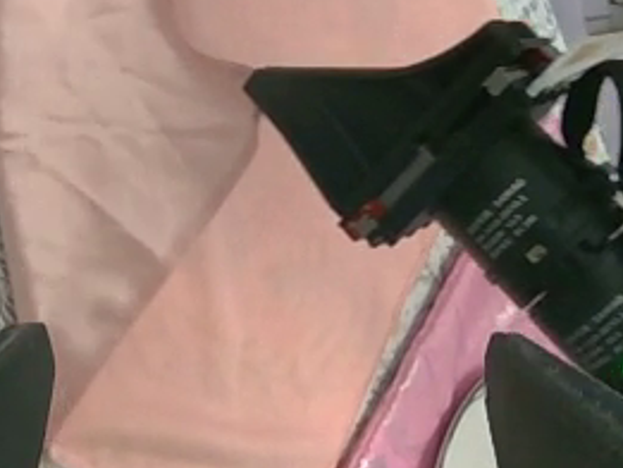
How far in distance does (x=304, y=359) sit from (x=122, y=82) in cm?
24.4

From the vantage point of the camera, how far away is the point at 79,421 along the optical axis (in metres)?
0.509

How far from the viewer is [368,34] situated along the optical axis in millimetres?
664

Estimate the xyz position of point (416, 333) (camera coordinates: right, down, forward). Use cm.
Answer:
(8.3, 7.9, 75.4)

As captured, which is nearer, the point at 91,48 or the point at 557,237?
the point at 557,237

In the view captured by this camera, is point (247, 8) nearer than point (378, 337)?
Yes

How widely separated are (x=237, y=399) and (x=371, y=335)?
142 mm

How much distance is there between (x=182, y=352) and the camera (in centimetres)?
56.4

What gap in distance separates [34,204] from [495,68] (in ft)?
0.801

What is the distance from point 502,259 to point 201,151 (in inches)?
9.48

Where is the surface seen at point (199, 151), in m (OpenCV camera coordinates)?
(-0.067, -0.049, 0.555)

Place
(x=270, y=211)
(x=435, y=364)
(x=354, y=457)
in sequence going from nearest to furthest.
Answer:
(x=270, y=211)
(x=354, y=457)
(x=435, y=364)

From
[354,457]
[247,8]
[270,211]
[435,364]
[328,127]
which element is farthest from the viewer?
[435,364]

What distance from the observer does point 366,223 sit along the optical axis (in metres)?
0.382

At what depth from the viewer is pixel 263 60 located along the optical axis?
58.5cm

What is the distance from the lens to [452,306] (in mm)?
768

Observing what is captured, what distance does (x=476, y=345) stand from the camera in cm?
80.5

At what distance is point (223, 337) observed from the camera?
58.8 cm

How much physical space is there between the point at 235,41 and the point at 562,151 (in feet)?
0.843

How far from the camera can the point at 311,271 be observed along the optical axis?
25.44 inches

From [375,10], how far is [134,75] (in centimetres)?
22.1

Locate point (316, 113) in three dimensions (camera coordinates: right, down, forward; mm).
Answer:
(2, -52, 403)

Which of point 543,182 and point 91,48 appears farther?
point 91,48
